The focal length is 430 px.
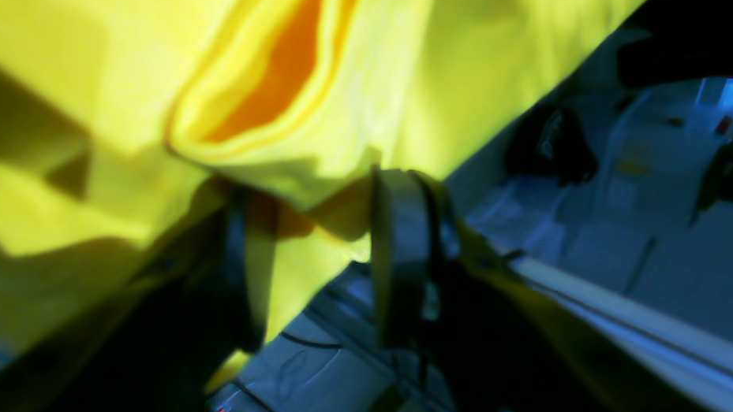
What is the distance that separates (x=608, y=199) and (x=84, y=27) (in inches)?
97.96

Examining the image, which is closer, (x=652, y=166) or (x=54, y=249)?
(x=54, y=249)

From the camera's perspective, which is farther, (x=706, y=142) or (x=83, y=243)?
(x=706, y=142)

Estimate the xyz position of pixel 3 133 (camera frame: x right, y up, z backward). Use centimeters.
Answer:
(-6.7, 1.3, -7.5)

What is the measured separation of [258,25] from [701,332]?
16.4 centimetres

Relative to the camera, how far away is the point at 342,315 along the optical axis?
0.657 feet

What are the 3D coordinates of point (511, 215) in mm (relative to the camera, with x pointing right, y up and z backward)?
(662, -47, -2018)

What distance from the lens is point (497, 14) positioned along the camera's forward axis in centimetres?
16.4

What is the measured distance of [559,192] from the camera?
200.9 cm

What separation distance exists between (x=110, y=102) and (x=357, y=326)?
0.142 meters

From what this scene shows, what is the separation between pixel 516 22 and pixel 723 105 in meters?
2.480

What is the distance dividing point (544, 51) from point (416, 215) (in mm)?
134

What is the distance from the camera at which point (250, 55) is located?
10.1 centimetres

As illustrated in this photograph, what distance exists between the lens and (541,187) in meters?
2.054

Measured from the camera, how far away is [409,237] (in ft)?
0.295

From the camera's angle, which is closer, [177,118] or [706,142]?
[177,118]

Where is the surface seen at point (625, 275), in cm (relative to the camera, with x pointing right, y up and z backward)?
(126.9, -34.6, -217.6)

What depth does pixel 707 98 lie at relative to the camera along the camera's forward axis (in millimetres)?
2113

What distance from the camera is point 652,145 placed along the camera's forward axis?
2080 mm

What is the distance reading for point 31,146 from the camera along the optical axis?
79 millimetres

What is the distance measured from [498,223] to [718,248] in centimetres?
102.4
